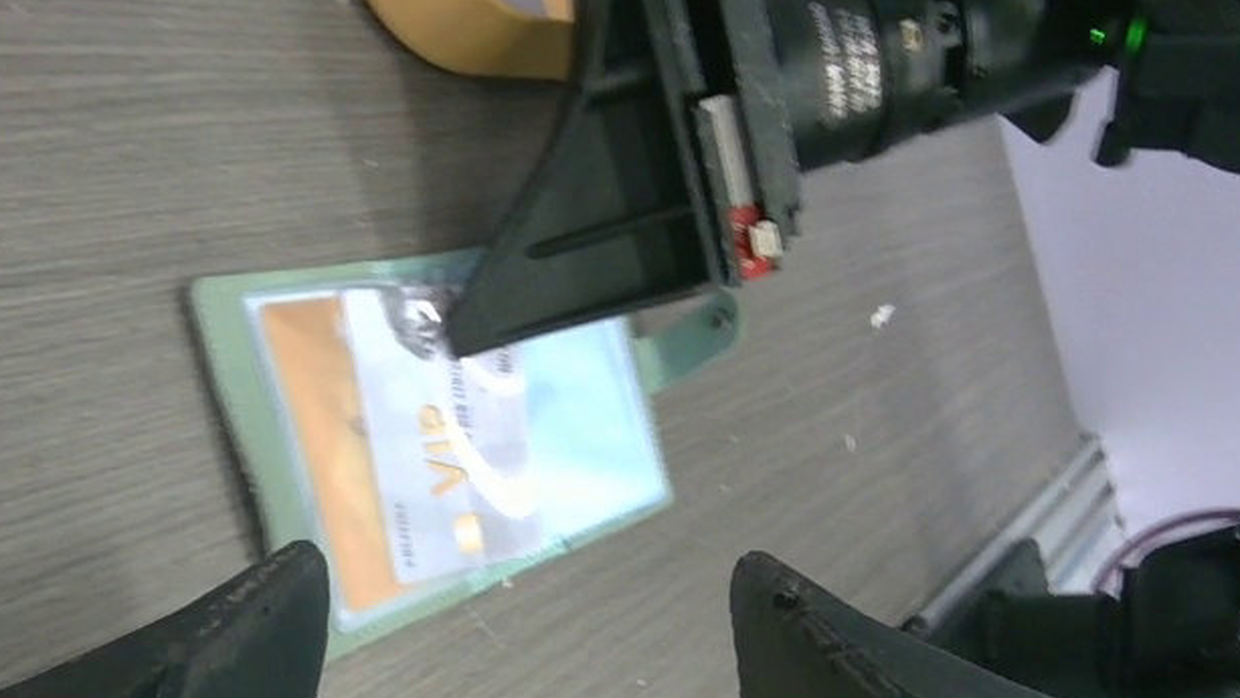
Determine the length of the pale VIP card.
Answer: 8.0 cm.
